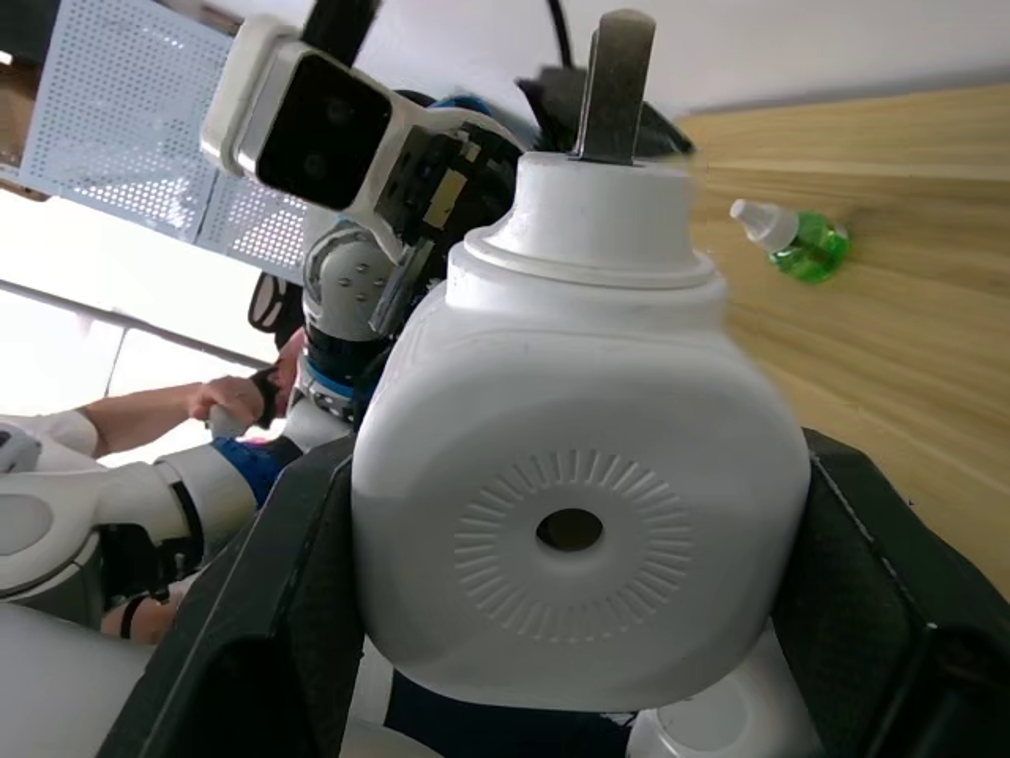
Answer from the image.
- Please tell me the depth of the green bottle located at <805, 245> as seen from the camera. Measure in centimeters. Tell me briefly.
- The camera sees the green bottle located at <805, 245> at a depth of 39.7 centimeters.
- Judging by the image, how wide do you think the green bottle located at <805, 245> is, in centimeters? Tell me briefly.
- Side to side, the width of the green bottle located at <805, 245> is about 3.6 centimeters.
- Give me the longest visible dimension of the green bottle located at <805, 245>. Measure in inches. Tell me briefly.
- The physical length of the green bottle located at <805, 245> comes to roughly 3.1 inches.
